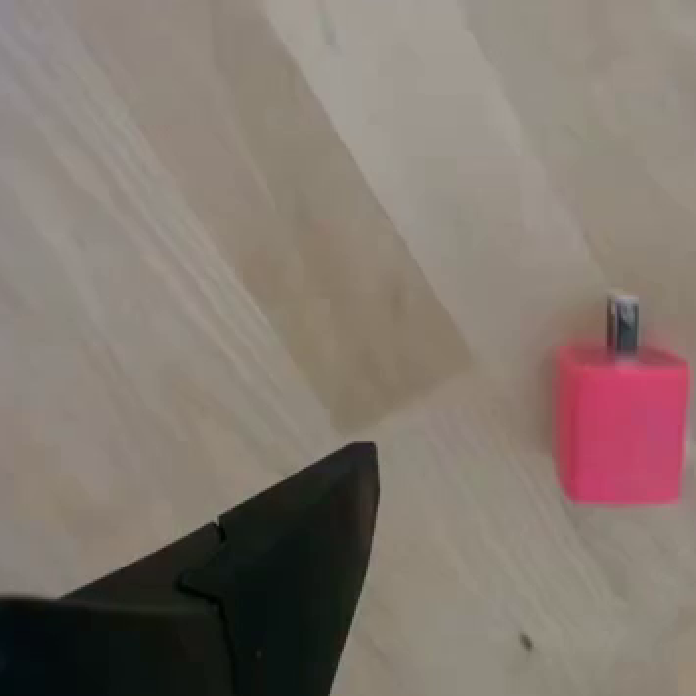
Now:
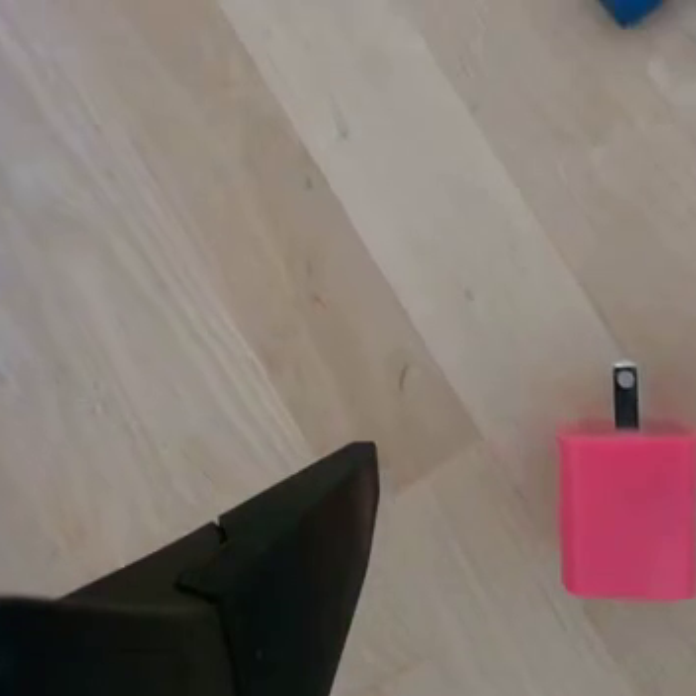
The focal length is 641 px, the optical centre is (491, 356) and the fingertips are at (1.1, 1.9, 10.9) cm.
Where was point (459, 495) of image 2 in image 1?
[454, 413]
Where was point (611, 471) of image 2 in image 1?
[613, 399]
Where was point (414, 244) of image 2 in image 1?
[410, 166]
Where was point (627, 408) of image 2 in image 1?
[623, 340]
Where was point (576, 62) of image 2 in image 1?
out of view
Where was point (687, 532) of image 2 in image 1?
[675, 451]
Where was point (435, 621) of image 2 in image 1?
[429, 526]
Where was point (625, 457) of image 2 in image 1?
[626, 388]
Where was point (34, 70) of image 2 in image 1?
out of view
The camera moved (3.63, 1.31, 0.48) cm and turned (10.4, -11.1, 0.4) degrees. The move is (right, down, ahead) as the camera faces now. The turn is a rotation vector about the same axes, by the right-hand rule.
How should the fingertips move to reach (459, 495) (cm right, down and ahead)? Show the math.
Match in image 1: (454, 413)
Lens distortion: small
Without the rotation = (454, 413) rotated by (-10.4, 11.1, -0.4) degrees = (581, 535)
Disparity in x = 581 - 459 = 122 px
Pixels from centre = 581 - 491 = 90 px
Depth = (focal length · move right - pixels from centre · move ahead) / disparity = (641 · 3.63 - 90 · 0.48) / 122 = (2326.83 - 43.2) / 122 = 2283.63 / 122 = 18.7 cm
Right of the camera = (x - centre x) · depth / focal length = (459 - 491) · 18.7 / 641 = -0.9 cm
Down from the camera = (y - centre y) · depth / focal length = (495 - 356) · 18.7 / 641 = 4.1 cm
From the fingertips = (right, down, depth) - fingertips = (-0.9, 4.1, 18.7) - (1.1, 1.9, 10.9) = (-2.0, 2.2, 7.8) cm
Is that point where the fingertips would close? no
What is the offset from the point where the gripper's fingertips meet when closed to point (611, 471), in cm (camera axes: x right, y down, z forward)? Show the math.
Match in image 1: (613, 399)
Lens distortion: small
Without the rotation = (613, 399) rotated by (-10.4, 11.1, -0.4) degrees = (755, 524)
Disparity in x = 755 - 611 = 144 px
Pixels from centre = 755 - 491 = 264 px
Depth = (focal length · move right - pixels from centre · move ahead) / disparity = (641 · 3.63 - 264 · 0.48) / 144 = (2326.83 - 126.72) / 144 = 2200.11 / 144 = 15.3 cm
Right of the camera = (x - centre x) · depth / focal length = (611 - 491) · 15.3 / 641 = 2.9 cm
Down from the camera = (y - centre y) · depth / focal length = (471 - 356) · 15.3 / 641 = 2.7 cm
From the fingertips = (right, down, depth) - fingertips = (2.9, 2.7, 15.3) - (1.1, 1.9, 10.9) = (1.8, 0.8, 4.4) cm
Is that point where the fingertips would close? no
